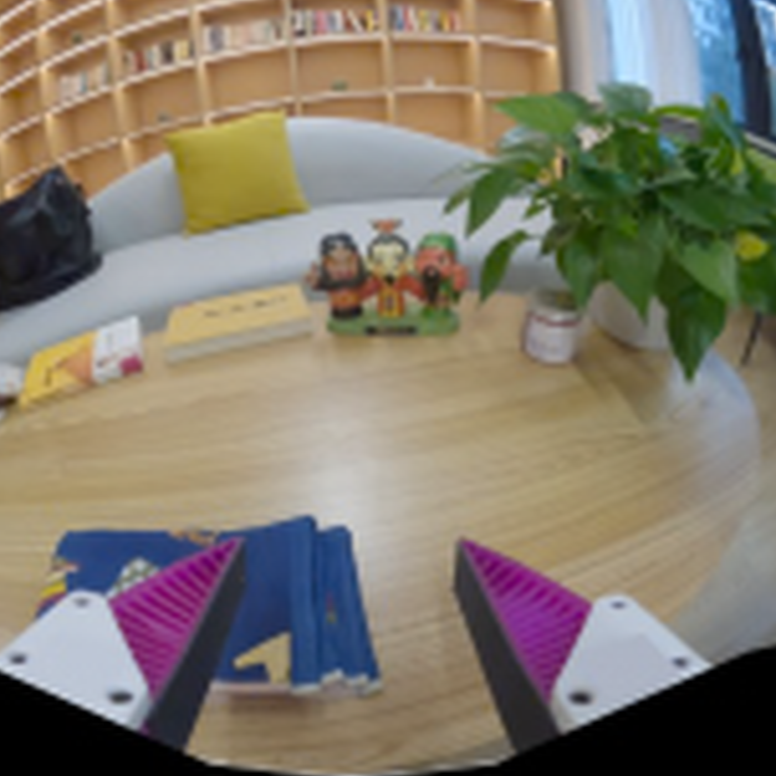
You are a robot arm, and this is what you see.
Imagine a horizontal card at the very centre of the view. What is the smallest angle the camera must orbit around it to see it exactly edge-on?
37 deg

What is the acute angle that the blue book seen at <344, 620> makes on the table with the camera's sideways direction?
76 deg

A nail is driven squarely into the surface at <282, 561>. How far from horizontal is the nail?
75 deg

